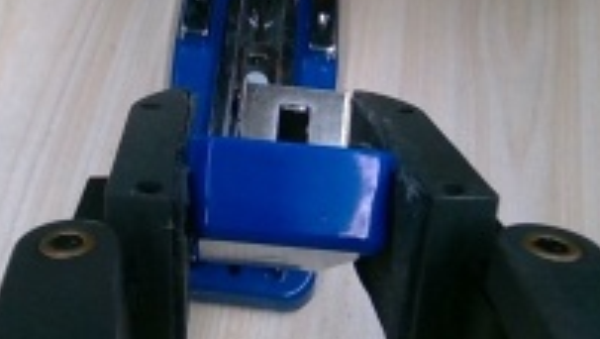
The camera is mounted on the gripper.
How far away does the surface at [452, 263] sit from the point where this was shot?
roughly 7.8 cm

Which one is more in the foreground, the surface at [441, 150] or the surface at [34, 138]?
the surface at [441, 150]

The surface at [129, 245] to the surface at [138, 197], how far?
roughly 0.6 cm

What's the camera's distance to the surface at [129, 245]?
roughly 7.2 cm

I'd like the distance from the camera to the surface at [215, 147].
roughly 7.8 cm

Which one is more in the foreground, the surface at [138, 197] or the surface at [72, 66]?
the surface at [138, 197]

